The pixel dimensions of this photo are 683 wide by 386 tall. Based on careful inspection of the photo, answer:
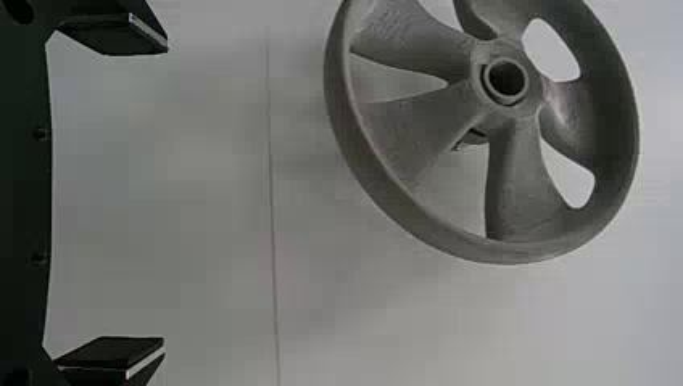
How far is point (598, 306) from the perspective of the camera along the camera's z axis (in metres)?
0.36

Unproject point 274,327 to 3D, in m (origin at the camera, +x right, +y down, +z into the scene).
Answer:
(-0.065, 0.124, 0.327)

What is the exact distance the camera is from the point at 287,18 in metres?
0.39

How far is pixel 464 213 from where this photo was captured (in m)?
0.37

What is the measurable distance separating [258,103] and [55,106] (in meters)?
0.20

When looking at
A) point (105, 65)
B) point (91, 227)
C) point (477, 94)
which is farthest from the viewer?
point (105, 65)

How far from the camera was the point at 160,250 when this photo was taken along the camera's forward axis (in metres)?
0.33

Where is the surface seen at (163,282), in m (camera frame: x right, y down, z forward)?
(-0.168, 0.081, 0.324)

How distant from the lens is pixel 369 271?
1.137ft

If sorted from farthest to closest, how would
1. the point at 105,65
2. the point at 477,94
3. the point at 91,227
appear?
the point at 105,65, the point at 91,227, the point at 477,94

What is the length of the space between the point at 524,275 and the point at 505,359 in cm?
8.7

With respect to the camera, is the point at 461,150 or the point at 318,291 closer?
the point at 318,291

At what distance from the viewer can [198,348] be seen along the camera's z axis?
31.6 cm

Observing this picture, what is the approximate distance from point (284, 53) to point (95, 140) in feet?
0.70

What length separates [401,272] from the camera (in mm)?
350

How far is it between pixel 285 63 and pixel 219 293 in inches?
9.85

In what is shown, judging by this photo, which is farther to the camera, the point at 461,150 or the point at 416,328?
the point at 461,150

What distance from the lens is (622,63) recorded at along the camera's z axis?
32.1cm

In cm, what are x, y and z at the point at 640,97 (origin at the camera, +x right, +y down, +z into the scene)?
(36.8, -12.3, 42.5)

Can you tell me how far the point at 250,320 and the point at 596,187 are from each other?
340 millimetres

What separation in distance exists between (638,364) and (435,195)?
27.3 cm

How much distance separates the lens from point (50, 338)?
305 millimetres

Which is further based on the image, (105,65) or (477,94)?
(105,65)
